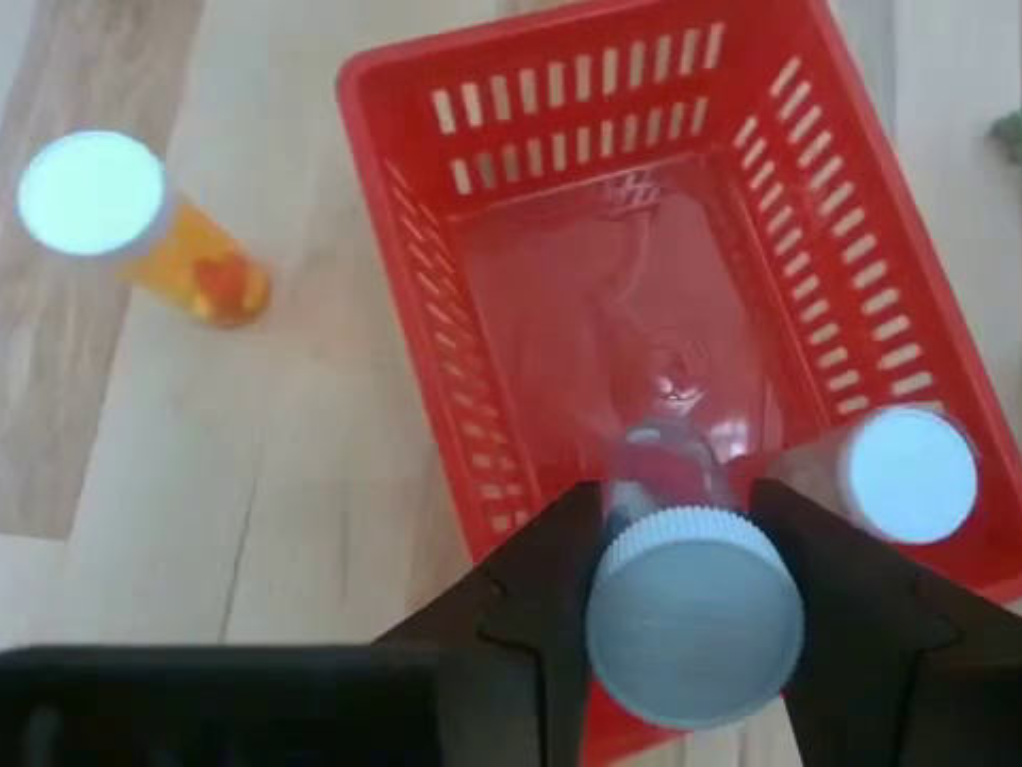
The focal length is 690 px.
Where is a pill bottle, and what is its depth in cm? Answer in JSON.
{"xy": [697, 618], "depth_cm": 8.0}
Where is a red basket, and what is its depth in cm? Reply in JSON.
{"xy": [565, 128], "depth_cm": 18.5}
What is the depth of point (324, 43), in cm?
21.1
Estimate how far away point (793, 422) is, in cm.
19.9
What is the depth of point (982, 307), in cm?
21.2
